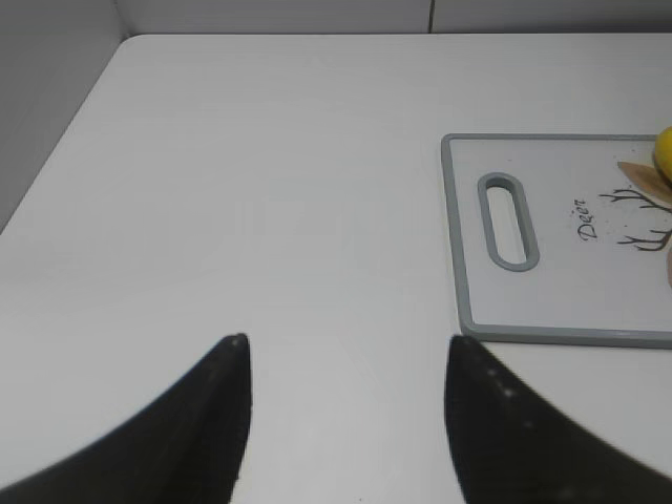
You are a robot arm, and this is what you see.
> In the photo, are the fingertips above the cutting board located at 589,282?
no
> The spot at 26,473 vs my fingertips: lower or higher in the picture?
lower
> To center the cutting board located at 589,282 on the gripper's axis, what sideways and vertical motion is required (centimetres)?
18.8 right, 10.0 down
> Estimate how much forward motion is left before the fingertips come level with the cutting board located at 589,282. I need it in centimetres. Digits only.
25.9
